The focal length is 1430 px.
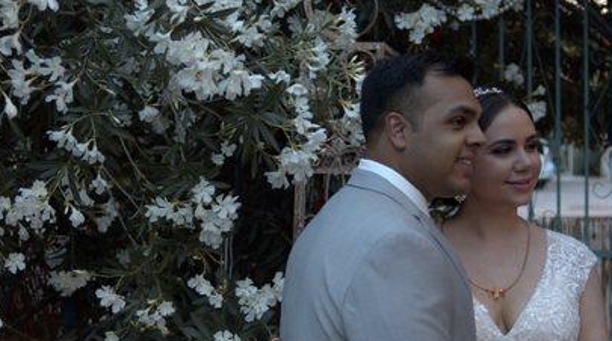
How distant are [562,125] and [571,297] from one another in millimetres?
3598

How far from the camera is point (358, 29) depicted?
15.2 feet

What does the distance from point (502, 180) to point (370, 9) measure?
1.49 meters

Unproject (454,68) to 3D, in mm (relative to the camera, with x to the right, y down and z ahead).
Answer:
(275, -189, 2673)

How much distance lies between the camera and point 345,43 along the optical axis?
3716 millimetres

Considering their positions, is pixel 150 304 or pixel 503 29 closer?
pixel 150 304

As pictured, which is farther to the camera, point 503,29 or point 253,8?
point 503,29

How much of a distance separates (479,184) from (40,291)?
5.51 ft

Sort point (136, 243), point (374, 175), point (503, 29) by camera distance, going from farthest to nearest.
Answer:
point (503, 29) > point (136, 243) > point (374, 175)

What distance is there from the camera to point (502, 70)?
5.11 metres

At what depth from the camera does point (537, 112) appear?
507 cm

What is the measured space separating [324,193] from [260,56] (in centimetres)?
59

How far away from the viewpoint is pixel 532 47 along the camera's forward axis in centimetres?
537

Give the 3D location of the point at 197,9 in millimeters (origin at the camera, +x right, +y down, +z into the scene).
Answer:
(-244, -361, 3218)

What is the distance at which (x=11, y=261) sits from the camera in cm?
364

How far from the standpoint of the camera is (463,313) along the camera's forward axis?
253 centimetres

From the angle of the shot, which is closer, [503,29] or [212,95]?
[212,95]

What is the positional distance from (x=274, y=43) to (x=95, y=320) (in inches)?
43.8

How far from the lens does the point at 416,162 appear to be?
102 inches

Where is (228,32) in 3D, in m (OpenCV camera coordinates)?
(-0.18, -0.32, 3.28)

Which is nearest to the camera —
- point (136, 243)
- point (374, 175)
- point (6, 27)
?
point (374, 175)

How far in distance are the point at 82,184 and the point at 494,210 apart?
1012 mm

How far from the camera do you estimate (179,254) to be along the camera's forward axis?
3633 mm
